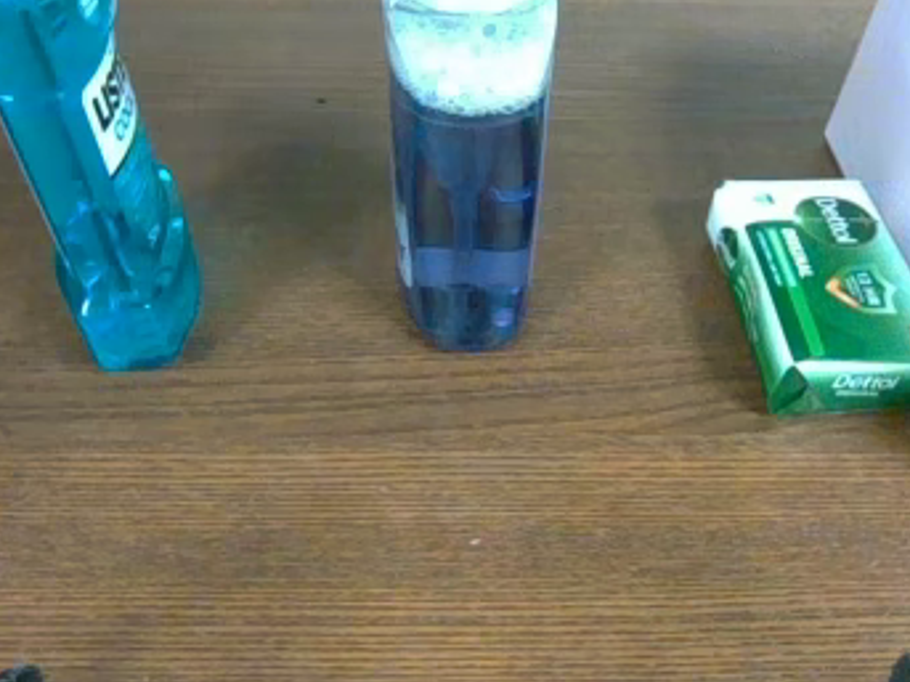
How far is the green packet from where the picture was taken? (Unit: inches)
around 10.2 in
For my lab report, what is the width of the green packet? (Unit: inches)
around 2.2 in
